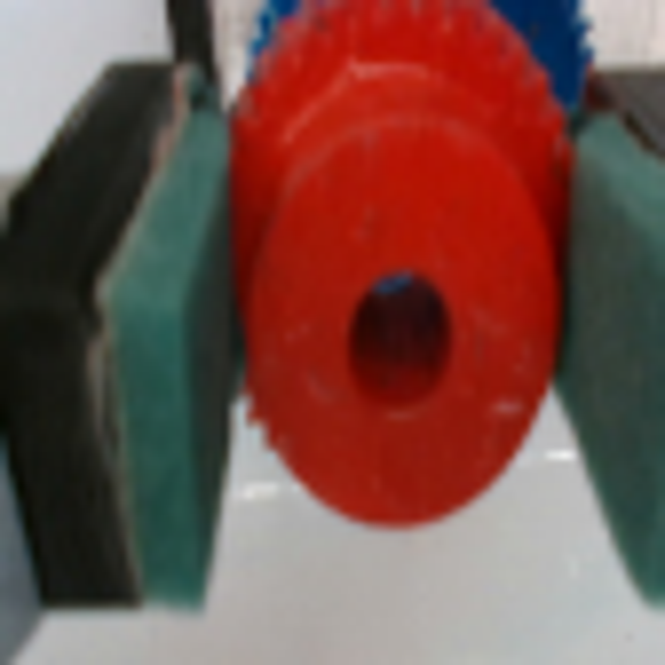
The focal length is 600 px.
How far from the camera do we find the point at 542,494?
0.39m

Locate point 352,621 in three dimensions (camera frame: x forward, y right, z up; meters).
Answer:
(0.421, 0.012, -0.215)

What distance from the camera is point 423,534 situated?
0.40 m

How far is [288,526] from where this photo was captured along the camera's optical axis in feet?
1.31

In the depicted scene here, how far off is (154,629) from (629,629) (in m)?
0.37

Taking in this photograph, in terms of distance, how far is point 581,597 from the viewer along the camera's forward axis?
16.04 inches

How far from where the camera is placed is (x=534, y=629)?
415mm

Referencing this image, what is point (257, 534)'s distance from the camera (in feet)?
1.31

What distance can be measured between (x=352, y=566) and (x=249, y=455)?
0.11 metres

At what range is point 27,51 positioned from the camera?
14.76 inches

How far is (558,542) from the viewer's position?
0.40 meters

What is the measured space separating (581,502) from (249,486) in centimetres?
22.8

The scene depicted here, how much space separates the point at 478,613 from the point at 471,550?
60 millimetres

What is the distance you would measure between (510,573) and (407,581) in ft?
0.24

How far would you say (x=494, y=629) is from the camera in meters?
0.42

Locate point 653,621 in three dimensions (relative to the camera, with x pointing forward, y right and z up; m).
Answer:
(0.414, 0.248, -0.225)

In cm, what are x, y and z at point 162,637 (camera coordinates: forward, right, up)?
(42.9, -13.6, -23.8)

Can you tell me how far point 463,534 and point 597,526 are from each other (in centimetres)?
10.0
